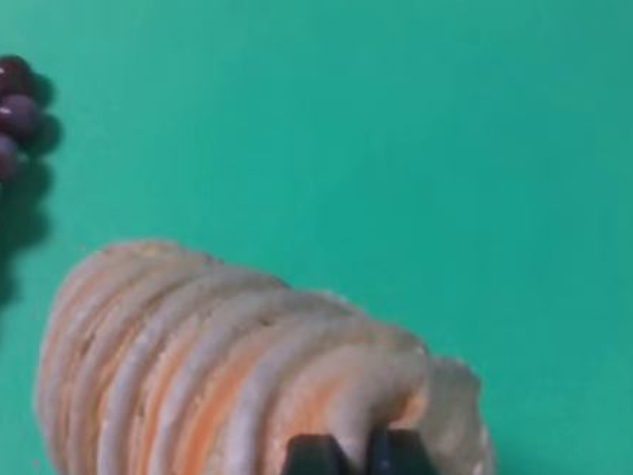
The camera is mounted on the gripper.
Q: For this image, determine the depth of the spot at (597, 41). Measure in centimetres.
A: About 31.1 cm.
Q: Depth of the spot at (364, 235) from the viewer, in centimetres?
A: About 30.5 cm.
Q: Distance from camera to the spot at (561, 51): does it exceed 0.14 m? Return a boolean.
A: True
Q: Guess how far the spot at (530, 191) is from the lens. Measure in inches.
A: About 11.6 in.
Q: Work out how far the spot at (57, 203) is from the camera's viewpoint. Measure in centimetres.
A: About 35.0 cm.
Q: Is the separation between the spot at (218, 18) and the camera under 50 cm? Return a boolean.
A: True
